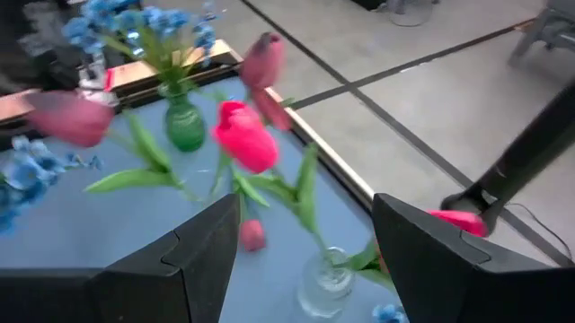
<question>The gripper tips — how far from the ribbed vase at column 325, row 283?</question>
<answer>24 centimetres in a straight line.</answer>
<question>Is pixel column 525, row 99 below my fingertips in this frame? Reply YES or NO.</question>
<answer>NO.</answer>
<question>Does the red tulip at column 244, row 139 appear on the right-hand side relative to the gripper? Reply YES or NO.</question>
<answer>NO</answer>
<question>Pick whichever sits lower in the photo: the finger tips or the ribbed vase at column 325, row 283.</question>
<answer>In the photo, the ribbed vase at column 325, row 283 appears lower than the finger tips.</answer>
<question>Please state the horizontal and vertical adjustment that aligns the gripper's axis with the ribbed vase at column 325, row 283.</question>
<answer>It's 3 centimetres to the right and 18 centimetres down.</answer>
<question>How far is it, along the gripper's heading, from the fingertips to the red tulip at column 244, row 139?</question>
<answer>Around 6 centimetres to go.</answer>
